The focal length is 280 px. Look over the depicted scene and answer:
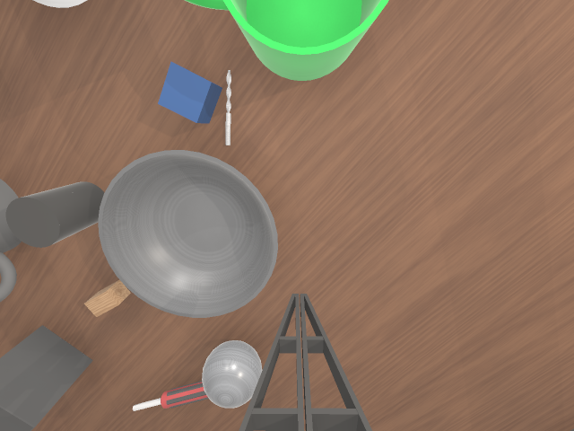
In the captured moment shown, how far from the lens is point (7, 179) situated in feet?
0.806

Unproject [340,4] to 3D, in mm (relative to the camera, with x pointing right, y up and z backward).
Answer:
(37, 146, -193)

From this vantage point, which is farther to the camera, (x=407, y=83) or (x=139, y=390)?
(x=139, y=390)

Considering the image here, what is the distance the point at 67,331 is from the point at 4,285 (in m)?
0.086

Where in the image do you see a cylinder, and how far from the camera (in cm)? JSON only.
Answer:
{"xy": [54, 214], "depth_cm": 19.4}

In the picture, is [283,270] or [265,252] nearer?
[265,252]

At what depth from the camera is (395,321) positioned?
27.6 centimetres

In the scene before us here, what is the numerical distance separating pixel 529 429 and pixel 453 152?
0.338m

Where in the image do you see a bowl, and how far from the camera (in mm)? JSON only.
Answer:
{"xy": [187, 233], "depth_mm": 251}

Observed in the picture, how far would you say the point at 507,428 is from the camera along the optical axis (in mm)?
315

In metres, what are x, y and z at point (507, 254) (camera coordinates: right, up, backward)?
(0.198, -0.035, -0.250)

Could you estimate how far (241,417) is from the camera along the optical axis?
1.067 feet

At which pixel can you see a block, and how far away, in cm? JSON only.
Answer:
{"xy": [108, 298], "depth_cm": 25.6}

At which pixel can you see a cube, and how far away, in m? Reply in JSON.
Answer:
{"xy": [189, 94], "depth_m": 0.191}

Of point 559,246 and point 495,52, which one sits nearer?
point 495,52

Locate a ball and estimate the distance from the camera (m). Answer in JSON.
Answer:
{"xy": [231, 373], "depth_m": 0.243}

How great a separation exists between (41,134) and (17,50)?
0.062 m

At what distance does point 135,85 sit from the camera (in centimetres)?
21.8

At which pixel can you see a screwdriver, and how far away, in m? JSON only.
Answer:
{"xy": [177, 397], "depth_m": 0.299}

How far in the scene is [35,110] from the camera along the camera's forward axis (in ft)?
0.743

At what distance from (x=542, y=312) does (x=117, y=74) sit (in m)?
0.432

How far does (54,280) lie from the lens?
0.277 m

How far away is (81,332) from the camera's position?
296 millimetres
